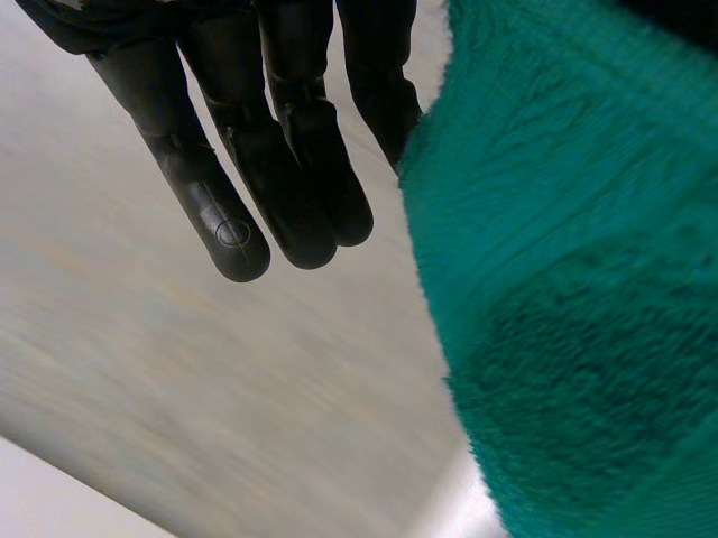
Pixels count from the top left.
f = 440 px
Query: How distant is point (278, 331) from point (26, 39) in inches? Tell me briefly.
Result: About 19.0 inches apart.
Query: What distance separates point (278, 331) from the camera in inches? Tell me briefly.
Result: It's about 23.0 inches away.
Query: Distance of point (18, 144) from the lens in inches? Tell me briefly.
Result: 21.4 inches, roughly.
